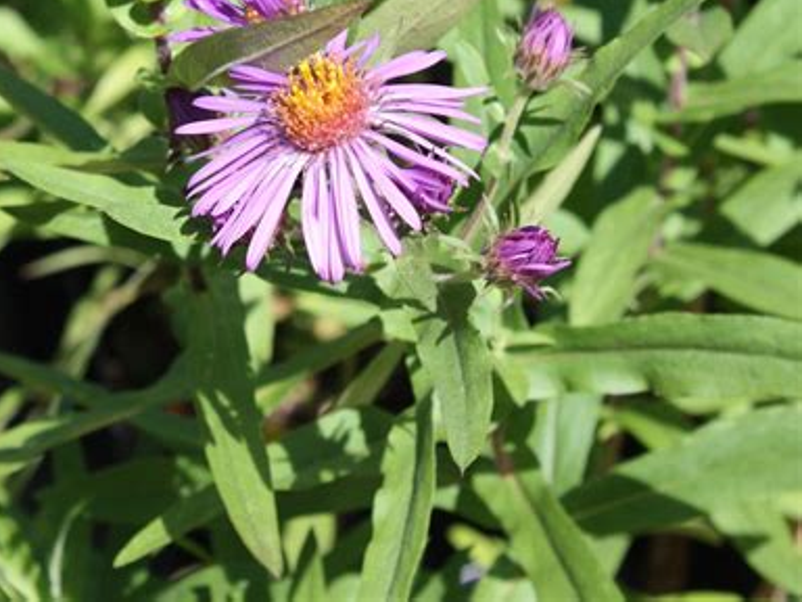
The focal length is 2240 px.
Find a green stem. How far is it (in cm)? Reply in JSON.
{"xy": [502, 164], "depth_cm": 26.2}
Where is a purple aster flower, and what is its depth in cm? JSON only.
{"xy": [328, 151], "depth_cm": 25.1}
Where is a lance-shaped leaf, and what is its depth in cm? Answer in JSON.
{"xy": [234, 421], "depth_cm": 28.3}
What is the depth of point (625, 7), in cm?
34.9
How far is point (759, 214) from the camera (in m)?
0.353
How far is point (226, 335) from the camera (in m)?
0.289
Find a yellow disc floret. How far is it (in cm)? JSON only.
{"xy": [322, 103], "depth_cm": 24.7}
